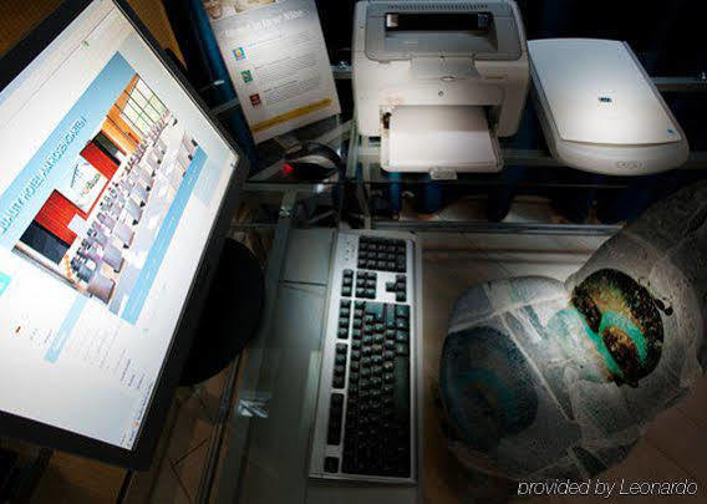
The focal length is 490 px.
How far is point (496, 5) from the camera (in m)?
0.97
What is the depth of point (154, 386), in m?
0.62
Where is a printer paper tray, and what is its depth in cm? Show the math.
Pixel: (440, 141)
Edges: (381, 137), (497, 143)
Span in the image = sqrt((497 - 381)^2 + (143 - 137)^2) = 116 px
True span ≈ 22.4 cm
Distance = focal length * true span / span in the image = 490 * 22.4 / 116 = 94.6 cm
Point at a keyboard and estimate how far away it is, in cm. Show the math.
Pixel: (370, 364)
Edges: (362, 480), (377, 237)
Span in the image = sqrt((377 - 362)^2 + (480 - 237)^2) = 243 px
True span ≈ 40.9 cm
Distance = focal length * true span / span in the image = 490 * 40.9 / 243 = 82.5 cm
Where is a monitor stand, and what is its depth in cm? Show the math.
Pixel: (227, 314)
Edges: (199, 382), (250, 252)
Span in the image = sqrt((250 - 199)^2 + (382 - 252)^2) = 140 px
True span ≈ 23.2 cm
Distance = focal length * true span / span in the image = 490 * 23.2 / 140 = 81.2 cm
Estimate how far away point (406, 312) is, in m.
0.87
